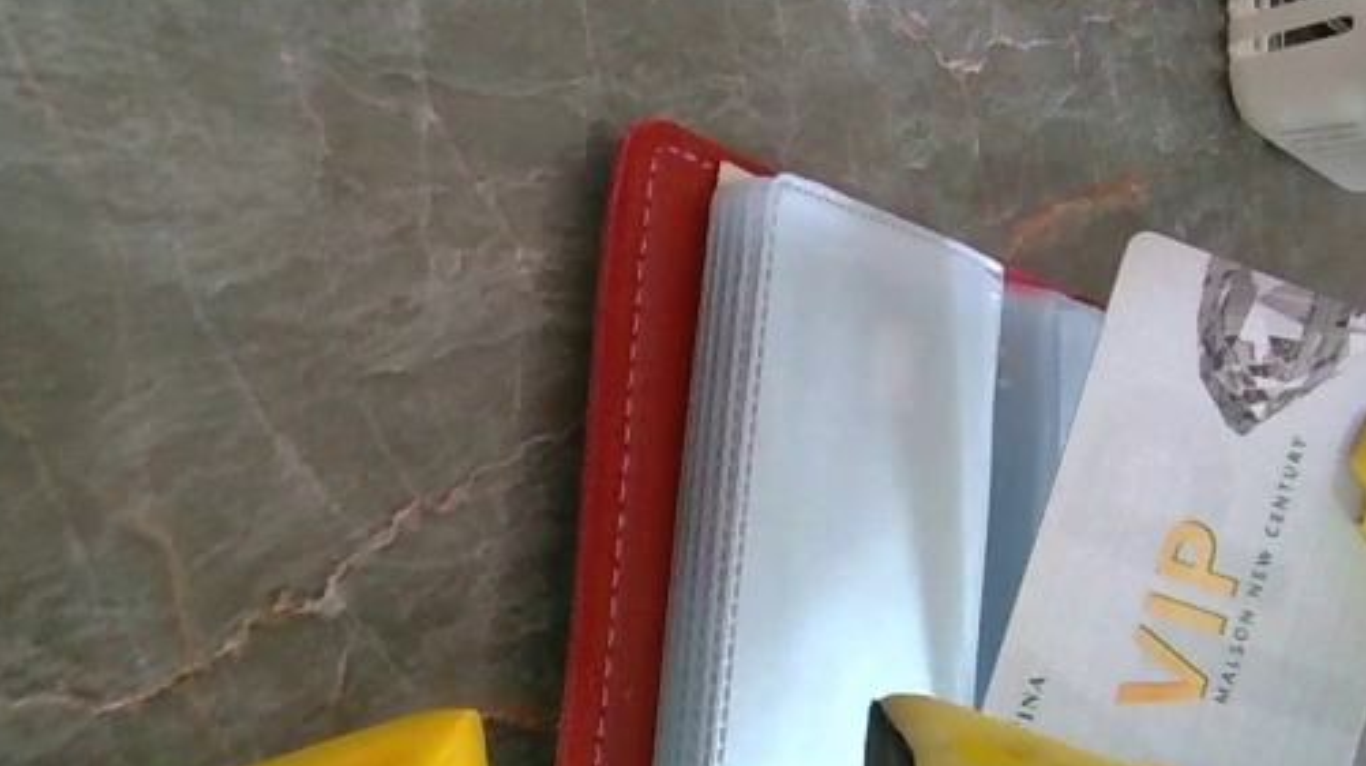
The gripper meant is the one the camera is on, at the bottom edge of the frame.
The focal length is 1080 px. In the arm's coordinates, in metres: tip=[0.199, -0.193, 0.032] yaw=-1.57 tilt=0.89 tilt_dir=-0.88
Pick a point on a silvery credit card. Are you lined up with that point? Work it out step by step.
Silvery credit card: pixel (1192, 603)
Spot straight below the gripper: (518, 708)
Gap right in the image ≈ 0.087 m
Gap up in the image ≈ 0.004 m
Image right, in the arm's axes = (cos(yaw), sin(yaw)) = (cos(-1.57), sin(-1.57)) = (0.001, -1.000)
Image up, in the arm's axes = (-sin(yaw), cos(yaw)) = (1.000, 0.001)
Move = gap right × image right + gap up × image up = 0.087 × (0.001, -1.000) + 0.004 × (1.000, 0.001) = (0.004, -0.087) m
Target = tip + move = (0.199, -0.193) + (0.004, -0.087) = (0.203, -0.280) m
Distance to move = √(0.004² + (-0.087)²) = 0.087 m
Lined up (within 0.02 m)? 0.087 ≥ 0.02, so no
